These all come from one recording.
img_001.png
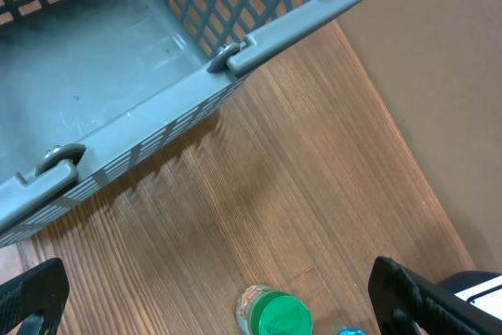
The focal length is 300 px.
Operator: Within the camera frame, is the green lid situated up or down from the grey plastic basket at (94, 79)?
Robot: Down
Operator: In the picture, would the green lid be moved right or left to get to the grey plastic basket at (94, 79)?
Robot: Left
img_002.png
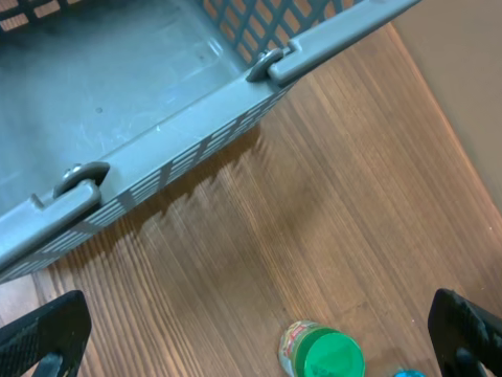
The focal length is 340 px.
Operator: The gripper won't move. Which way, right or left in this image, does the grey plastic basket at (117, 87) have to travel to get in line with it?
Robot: Right
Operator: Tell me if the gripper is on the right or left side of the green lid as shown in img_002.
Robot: Left
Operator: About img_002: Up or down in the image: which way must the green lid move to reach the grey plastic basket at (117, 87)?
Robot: Up
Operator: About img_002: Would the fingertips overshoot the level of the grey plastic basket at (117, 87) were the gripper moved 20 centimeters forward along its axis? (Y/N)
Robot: N
